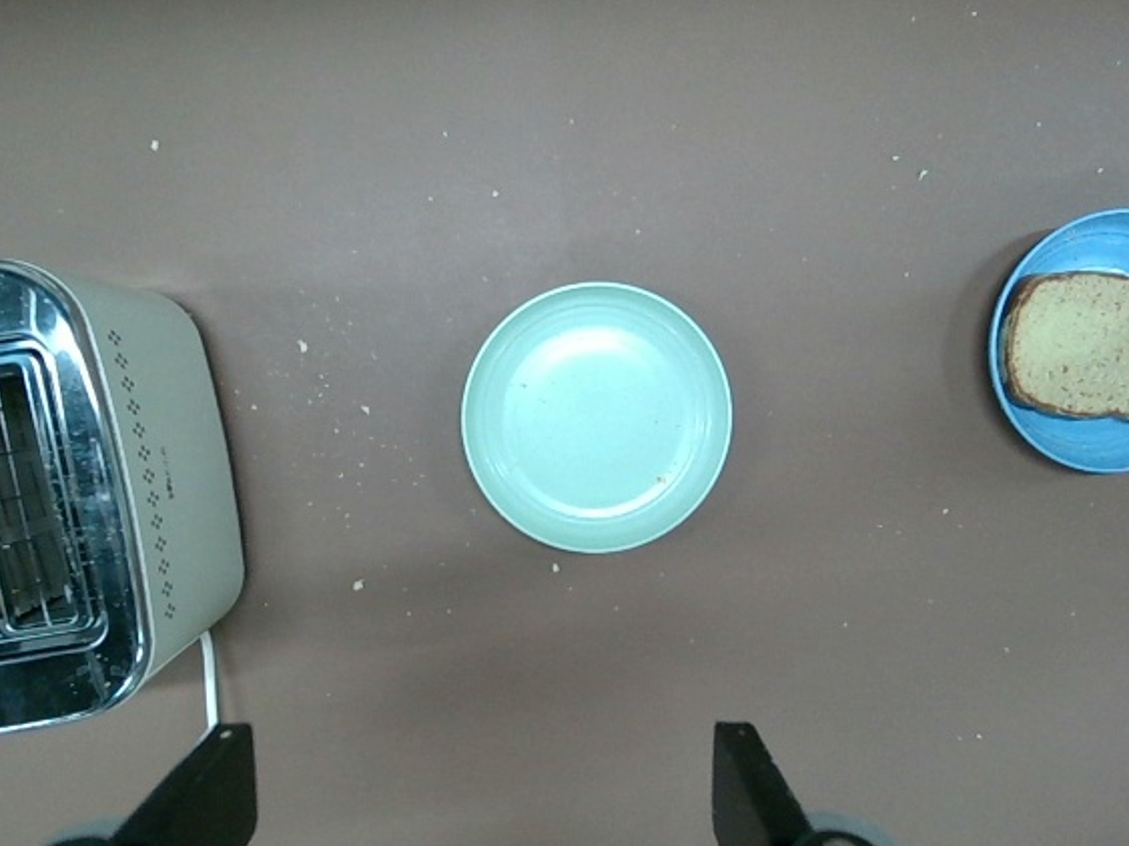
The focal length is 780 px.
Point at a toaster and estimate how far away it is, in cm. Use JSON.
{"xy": [63, 391], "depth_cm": 39.6}
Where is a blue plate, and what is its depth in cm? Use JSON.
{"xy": [598, 387], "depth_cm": 58.7}
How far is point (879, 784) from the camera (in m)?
0.629
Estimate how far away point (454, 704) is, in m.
0.608
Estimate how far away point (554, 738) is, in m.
0.614
